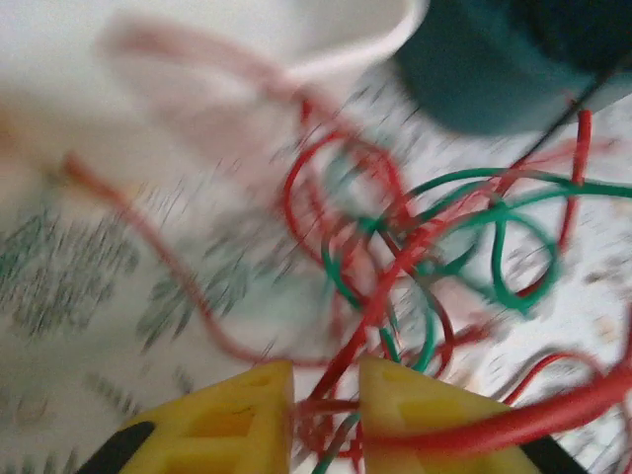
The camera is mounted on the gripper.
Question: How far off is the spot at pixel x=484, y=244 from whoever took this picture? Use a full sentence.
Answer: In camera coordinates, the spot at pixel x=484, y=244 has a depth of 19.9 centimetres.

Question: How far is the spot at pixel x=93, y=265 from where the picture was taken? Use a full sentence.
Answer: Along the camera's viewing axis, the spot at pixel x=93, y=265 is 13.9 centimetres out.

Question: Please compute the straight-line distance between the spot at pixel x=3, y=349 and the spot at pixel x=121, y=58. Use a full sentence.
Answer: The spot at pixel x=121, y=58 lies at a distance from the spot at pixel x=3, y=349 of about 12.2 centimetres.

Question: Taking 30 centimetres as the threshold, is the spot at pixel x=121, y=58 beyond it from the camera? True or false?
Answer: False.

